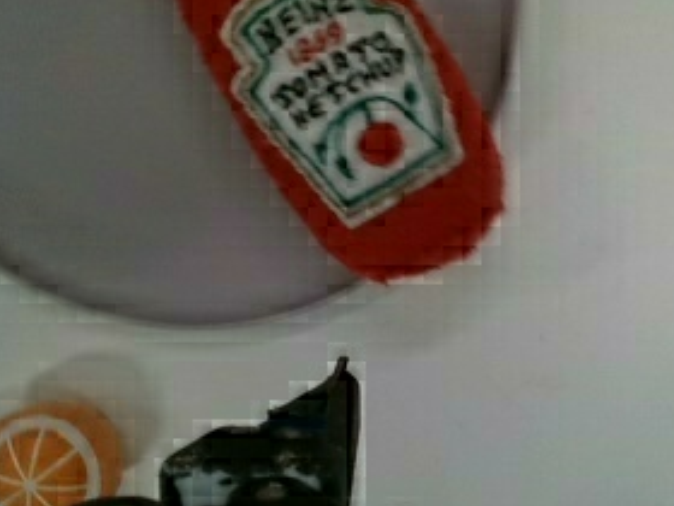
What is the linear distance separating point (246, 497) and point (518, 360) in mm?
187

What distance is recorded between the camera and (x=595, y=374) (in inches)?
10.57

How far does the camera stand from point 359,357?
27.8 cm

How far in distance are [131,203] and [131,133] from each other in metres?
0.03

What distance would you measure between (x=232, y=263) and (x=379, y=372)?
0.224 feet

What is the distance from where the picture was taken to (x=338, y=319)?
0.922ft

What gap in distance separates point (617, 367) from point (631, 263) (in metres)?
0.04

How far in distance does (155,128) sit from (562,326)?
0.559 ft

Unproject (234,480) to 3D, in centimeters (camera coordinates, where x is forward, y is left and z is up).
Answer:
(10.5, 1.4, -3.2)

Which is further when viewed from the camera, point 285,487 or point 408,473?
point 408,473

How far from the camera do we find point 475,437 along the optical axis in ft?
0.88

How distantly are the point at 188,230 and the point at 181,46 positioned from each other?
0.07 meters

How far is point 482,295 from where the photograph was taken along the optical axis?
277 millimetres

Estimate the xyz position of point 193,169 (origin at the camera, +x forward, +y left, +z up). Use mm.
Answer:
(287, 54, 31)

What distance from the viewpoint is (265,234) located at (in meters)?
0.28

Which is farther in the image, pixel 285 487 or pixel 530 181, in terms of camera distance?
pixel 530 181

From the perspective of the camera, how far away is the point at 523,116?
28.7 cm

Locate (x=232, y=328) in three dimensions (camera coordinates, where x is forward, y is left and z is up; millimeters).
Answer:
(284, 39, -29)

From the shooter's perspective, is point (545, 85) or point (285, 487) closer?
point (285, 487)

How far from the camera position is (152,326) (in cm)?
28.5

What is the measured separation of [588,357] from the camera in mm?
270
